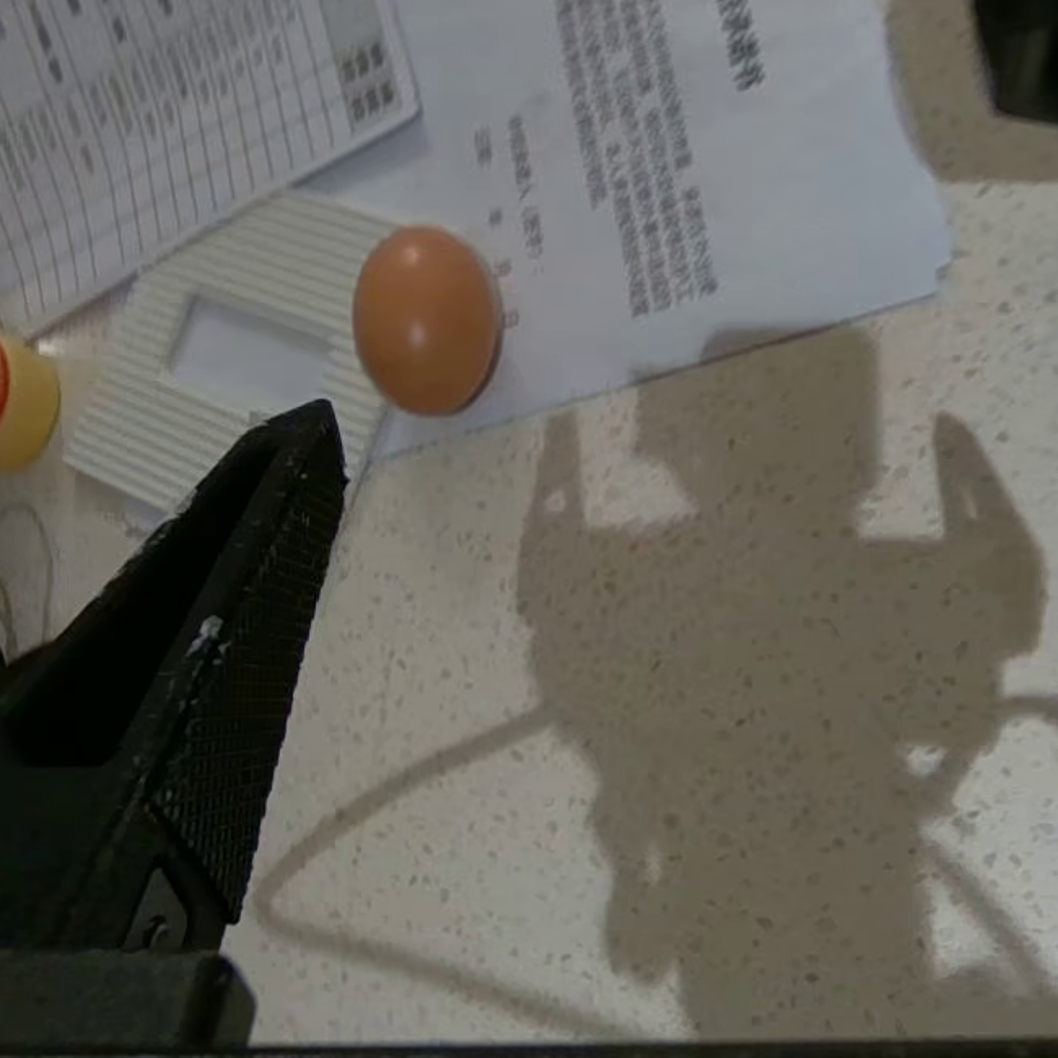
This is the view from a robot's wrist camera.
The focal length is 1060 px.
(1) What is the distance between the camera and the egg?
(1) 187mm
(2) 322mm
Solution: (2) 322mm
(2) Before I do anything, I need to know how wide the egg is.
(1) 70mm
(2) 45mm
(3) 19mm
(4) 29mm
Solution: (2) 45mm
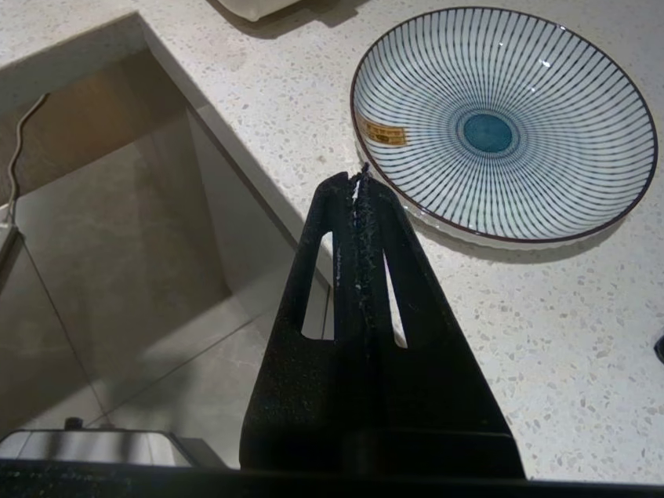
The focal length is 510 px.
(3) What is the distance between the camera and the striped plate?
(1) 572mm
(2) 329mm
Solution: (2) 329mm
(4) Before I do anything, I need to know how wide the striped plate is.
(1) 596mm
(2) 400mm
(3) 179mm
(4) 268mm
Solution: (3) 179mm
